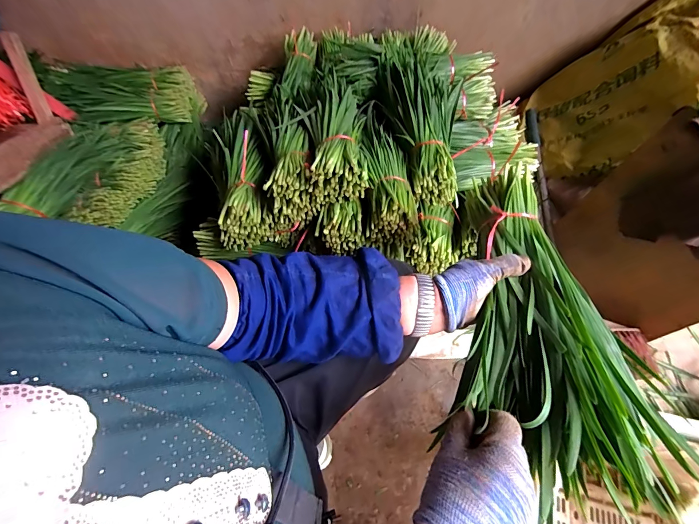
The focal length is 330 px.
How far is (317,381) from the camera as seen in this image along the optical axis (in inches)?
16.66

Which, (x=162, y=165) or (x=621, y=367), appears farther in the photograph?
(x=162, y=165)

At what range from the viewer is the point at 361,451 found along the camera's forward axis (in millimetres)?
770

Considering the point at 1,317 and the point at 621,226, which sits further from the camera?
the point at 621,226

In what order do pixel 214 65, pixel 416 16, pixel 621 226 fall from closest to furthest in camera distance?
1. pixel 621 226
2. pixel 416 16
3. pixel 214 65

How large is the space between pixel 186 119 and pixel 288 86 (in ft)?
1.406

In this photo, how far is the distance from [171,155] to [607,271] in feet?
4.158

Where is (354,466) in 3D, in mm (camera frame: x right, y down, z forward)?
(11, 462, 756)

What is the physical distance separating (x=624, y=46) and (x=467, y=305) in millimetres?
1018

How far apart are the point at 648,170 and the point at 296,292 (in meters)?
0.802

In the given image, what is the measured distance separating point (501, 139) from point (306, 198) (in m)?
0.517

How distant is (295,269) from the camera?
15.04 inches

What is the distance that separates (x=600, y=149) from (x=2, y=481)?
118.7 centimetres

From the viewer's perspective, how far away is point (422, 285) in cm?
39.3

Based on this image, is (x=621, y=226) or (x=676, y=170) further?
(x=621, y=226)

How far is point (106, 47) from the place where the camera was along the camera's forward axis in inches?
43.33

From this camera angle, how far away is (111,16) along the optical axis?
3.320 ft

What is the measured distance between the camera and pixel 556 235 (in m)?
0.926

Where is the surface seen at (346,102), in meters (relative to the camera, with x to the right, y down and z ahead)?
(-0.006, -0.350, 0.732)

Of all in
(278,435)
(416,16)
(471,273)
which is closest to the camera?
(278,435)

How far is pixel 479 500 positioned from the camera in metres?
0.264

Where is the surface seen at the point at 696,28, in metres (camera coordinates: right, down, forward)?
(0.830, -0.559, 0.801)

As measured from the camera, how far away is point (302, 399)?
42.5cm
